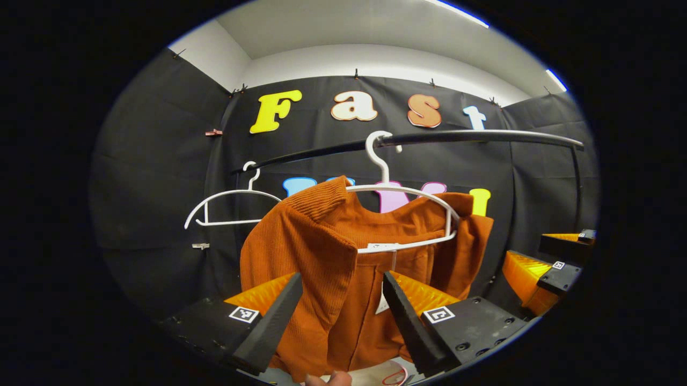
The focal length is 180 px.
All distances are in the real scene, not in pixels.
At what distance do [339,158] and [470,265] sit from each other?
706 mm

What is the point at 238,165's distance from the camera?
0.810 meters

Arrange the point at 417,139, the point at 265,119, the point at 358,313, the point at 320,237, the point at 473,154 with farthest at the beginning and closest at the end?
the point at 265,119
the point at 473,154
the point at 358,313
the point at 417,139
the point at 320,237

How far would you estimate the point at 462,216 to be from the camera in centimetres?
25.3

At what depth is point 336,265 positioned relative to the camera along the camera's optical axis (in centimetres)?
19.1

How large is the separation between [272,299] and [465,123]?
1154 mm

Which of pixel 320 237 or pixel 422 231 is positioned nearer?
pixel 320 237

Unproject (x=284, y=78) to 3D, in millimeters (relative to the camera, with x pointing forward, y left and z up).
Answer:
(892, 416, 956)

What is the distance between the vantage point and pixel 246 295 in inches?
3.48

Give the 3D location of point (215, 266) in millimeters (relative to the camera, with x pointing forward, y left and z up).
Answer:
(722, 753, -471)

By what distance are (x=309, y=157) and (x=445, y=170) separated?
687 mm

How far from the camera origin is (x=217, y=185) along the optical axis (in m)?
0.794

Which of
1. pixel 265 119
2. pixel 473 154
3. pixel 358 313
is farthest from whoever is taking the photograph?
pixel 265 119

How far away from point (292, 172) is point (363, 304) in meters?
0.694

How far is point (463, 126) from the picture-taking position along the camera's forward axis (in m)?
0.734

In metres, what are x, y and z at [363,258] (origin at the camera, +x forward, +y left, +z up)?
(0.252, -0.032, -0.110)

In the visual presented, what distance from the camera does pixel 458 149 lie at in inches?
28.51

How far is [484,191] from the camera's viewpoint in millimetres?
688

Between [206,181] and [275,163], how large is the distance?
724 millimetres

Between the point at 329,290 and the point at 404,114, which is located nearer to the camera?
the point at 329,290

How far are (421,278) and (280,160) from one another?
0.412 meters

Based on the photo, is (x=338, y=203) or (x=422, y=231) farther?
(x=422, y=231)

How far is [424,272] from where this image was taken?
26.0cm
